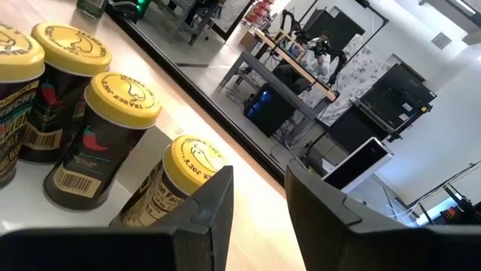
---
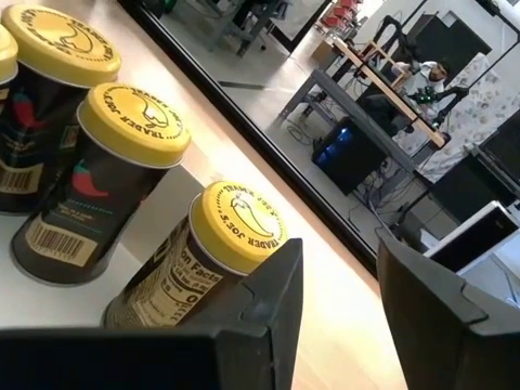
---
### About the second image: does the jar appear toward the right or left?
left

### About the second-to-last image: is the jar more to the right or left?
left

